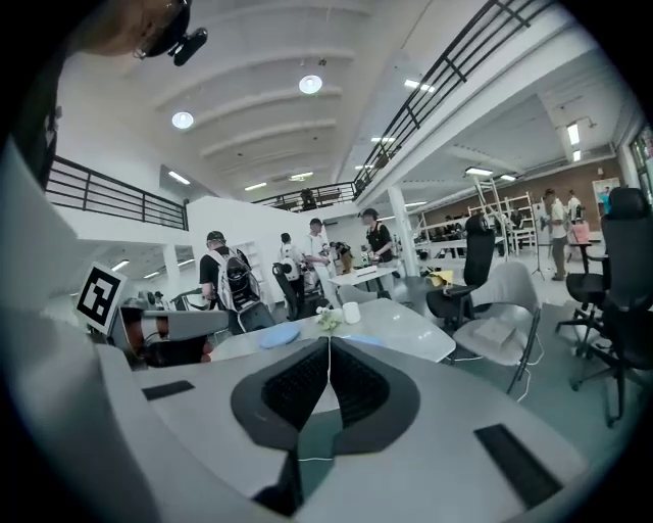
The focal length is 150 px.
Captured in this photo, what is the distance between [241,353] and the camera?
27.34 inches

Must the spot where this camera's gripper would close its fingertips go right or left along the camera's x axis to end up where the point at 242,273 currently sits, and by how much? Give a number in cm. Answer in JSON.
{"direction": "left", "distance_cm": 74.9}

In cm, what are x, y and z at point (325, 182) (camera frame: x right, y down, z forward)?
(-18.4, -465.2, 828.0)

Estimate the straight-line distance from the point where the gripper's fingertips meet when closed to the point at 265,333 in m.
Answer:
0.987

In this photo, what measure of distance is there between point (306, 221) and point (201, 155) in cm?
527.0

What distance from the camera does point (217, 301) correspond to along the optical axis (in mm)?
1136

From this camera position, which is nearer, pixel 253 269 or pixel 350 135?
pixel 253 269

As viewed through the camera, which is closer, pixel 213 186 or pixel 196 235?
pixel 196 235

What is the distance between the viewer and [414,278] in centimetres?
362.5

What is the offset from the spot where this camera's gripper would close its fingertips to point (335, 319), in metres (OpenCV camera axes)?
(0.040, 0.259, 0.716)

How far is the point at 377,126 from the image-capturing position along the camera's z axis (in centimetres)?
458.0

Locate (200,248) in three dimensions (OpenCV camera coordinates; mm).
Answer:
(-3597, -396, 3557)

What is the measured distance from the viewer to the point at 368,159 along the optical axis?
4.456 m

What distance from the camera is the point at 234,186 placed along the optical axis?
23.038ft

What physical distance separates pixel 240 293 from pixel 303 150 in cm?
736.7

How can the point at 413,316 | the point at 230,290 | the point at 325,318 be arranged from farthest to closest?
the point at 230,290
the point at 325,318
the point at 413,316

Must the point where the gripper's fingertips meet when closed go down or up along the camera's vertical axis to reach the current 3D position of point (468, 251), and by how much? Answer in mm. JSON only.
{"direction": "up", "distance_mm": 163}

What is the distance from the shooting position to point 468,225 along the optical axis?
3.660 ft

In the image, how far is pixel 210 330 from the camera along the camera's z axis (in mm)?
138

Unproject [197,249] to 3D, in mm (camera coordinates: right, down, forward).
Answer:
(-3703, -369, 3541)

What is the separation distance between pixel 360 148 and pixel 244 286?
738.1 cm

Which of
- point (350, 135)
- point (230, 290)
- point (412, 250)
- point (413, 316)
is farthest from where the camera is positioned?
point (350, 135)

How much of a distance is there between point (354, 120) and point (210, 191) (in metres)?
6.310

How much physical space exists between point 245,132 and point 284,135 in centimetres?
151.7

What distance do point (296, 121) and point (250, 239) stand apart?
475.0cm

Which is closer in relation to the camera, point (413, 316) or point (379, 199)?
point (413, 316)

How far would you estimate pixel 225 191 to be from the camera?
6362 millimetres
